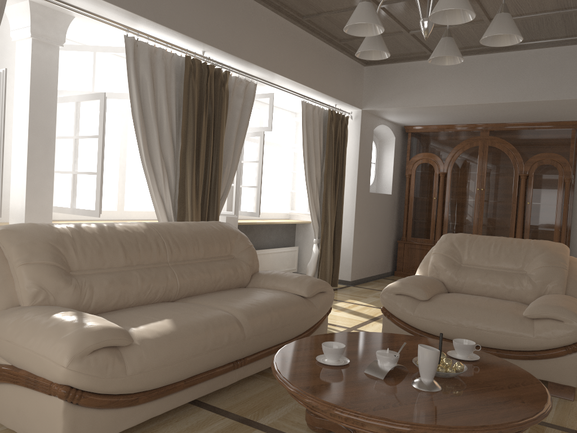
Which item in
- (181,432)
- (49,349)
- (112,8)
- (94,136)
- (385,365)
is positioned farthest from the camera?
(94,136)

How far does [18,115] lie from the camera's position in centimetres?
347

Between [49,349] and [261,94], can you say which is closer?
[49,349]

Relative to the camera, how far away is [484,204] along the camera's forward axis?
702cm

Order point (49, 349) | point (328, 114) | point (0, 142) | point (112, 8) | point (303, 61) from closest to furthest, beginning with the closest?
point (49, 349) < point (0, 142) < point (112, 8) < point (303, 61) < point (328, 114)

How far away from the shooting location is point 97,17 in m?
3.55

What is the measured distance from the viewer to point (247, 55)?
446cm

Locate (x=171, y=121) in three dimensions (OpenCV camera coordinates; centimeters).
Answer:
(-94, -76, 401)

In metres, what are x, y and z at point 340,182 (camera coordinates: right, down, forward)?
(0.65, -0.43, 6.35)

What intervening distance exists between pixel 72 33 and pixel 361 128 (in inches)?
146

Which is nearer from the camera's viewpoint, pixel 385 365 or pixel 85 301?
pixel 385 365

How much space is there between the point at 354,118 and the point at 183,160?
3121 millimetres

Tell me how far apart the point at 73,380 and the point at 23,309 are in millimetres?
529

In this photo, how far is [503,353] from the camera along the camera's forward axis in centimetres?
318

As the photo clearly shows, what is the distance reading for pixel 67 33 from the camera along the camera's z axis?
396cm

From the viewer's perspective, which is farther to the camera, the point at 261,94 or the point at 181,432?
the point at 261,94

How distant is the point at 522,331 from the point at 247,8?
3398mm

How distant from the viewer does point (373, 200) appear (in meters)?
7.00

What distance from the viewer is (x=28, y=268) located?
90.9 inches

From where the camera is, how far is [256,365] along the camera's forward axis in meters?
2.89

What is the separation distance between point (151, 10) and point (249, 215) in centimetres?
244

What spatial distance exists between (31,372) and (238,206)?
3.20 meters

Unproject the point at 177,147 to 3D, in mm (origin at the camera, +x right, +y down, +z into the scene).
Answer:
(-913, -566, 4100)
